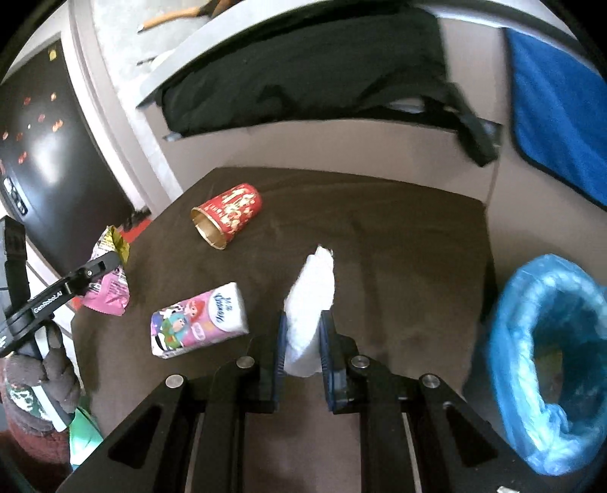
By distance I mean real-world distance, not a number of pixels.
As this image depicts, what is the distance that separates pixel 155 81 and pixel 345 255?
2.122 feet

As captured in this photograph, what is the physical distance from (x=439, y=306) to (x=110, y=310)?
1.084 ft

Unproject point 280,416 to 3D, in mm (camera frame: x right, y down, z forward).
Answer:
(-17, 128, 155)

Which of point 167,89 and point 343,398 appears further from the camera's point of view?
point 167,89

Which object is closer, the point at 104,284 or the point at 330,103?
the point at 104,284

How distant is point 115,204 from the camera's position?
156.4 cm

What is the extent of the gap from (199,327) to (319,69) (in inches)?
13.67

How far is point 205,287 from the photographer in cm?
26.9

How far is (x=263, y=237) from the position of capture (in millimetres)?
305

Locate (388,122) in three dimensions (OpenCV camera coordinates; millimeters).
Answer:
(118, -183, 265)

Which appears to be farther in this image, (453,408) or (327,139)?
(327,139)

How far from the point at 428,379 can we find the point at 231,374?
0.226ft

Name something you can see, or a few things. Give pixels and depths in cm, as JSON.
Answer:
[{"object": "brown table", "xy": [398, 235], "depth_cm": 25.1}]

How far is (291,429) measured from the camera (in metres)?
0.146

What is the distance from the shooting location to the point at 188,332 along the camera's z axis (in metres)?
0.200

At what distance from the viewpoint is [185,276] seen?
11.53 inches

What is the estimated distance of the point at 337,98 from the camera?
0.881ft

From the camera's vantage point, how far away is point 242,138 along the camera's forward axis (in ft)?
1.449
